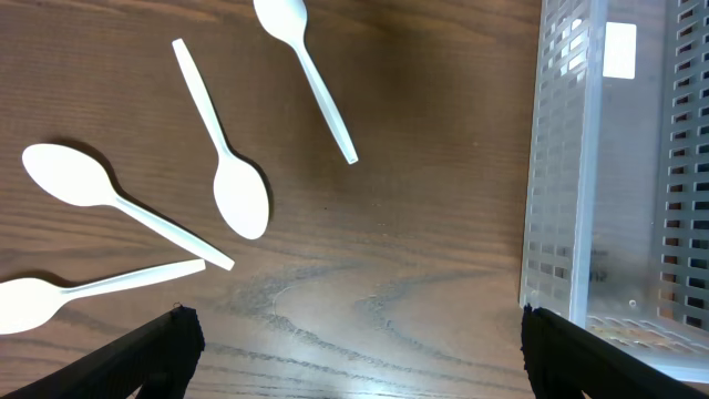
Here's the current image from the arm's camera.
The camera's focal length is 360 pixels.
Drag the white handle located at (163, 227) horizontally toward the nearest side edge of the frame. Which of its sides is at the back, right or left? right
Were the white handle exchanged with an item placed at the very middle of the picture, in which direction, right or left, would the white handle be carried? right
